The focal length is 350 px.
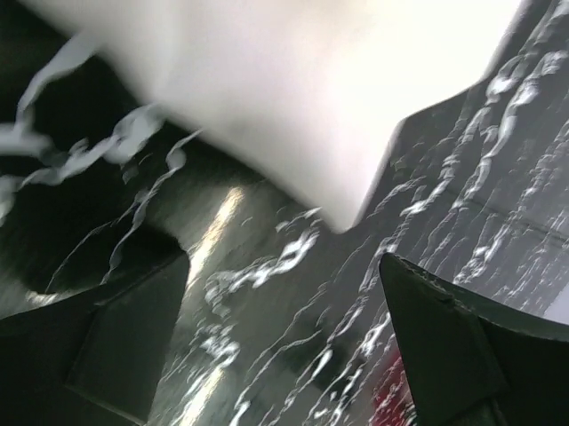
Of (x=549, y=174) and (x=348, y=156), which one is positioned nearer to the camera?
(x=348, y=156)

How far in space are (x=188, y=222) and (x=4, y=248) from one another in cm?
6.2

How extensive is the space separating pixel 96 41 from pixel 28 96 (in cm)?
2.5

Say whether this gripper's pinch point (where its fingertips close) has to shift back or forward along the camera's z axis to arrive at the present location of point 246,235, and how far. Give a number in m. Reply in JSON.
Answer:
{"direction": "forward", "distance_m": 0.020}

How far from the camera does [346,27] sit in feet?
0.487

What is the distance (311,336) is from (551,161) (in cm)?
32.2

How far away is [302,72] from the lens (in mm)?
146

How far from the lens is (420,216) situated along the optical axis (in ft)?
0.838

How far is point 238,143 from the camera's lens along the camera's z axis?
14.4 cm

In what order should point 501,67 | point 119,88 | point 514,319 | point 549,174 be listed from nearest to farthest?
point 514,319, point 119,88, point 501,67, point 549,174

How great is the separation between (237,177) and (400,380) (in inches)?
14.07

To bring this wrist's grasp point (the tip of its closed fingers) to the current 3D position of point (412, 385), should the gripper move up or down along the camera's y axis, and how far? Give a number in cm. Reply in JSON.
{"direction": "down", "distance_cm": 3.7}

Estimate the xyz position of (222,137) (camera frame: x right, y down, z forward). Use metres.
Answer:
(-0.025, -0.032, 0.139)

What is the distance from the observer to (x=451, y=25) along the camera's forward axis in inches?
7.28

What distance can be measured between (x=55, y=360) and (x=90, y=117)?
7.6 cm

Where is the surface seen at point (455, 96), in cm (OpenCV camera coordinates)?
(10.7, -7.5, 21.6)

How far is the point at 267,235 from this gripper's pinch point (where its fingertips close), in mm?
30

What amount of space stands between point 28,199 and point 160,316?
5.7 cm

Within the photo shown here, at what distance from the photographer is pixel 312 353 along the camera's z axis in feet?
0.837

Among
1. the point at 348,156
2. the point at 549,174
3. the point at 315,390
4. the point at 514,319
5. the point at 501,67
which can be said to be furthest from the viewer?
the point at 549,174

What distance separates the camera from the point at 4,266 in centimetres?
11.5

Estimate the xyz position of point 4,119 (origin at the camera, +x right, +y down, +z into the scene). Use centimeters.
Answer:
(-8.1, -2.8, 9.8)

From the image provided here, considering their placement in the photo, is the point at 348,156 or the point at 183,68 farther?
the point at 348,156

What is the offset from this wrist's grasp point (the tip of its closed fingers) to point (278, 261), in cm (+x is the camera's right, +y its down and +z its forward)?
(-0.2, 0.5, 4.1)

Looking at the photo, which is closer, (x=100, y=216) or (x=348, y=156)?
(x=100, y=216)

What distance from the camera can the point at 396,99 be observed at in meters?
0.187

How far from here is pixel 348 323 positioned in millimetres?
267
